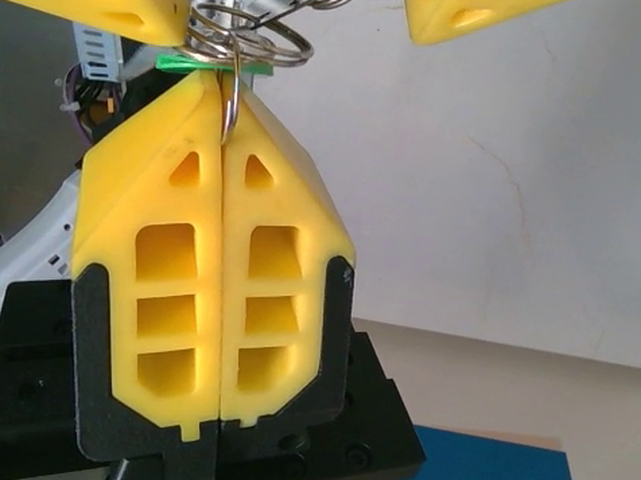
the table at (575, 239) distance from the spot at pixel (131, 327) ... 60.5 cm.
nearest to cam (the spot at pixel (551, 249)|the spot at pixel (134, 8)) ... The spot at pixel (134, 8).
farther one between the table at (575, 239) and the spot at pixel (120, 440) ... The table at (575, 239).
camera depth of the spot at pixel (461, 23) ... 8.2 cm.
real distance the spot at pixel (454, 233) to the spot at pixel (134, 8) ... 57.5 cm.
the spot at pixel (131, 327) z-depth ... 9.2 cm.
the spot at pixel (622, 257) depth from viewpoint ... 61.5 cm.
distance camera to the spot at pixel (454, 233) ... 61.8 cm.
